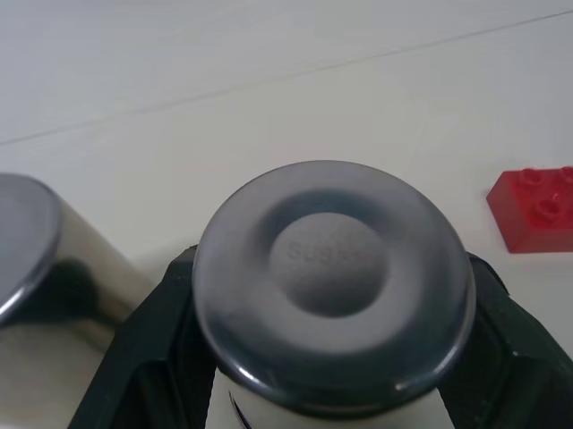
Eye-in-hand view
How far does the camera sit from the point at (x=209, y=243)?
1. 3.3 cm 2. 12.6 cm 3. 24.8 cm 4. 6.5 cm
-> 4
Report the depth value at the point at (x=377, y=255).
1. 6.3 cm 2. 3.8 cm
-> 1
depth from camera for the point at (x=368, y=280)
1. 11.9 cm 2. 6.1 cm
-> 2
How far back from the lens is the point at (x=376, y=173)?
1. 65.0 cm 2. 7.2 cm 3. 31.2 cm 4. 15.0 cm
-> 2
What's the depth of the point at (x=260, y=272) in this frame?
1. 10.5 cm 2. 6.1 cm 3. 18.2 cm
-> 2
Give me the depth of the point at (x=29, y=307).
1. 19.0 cm 2. 6.8 cm 3. 11.4 cm
-> 2
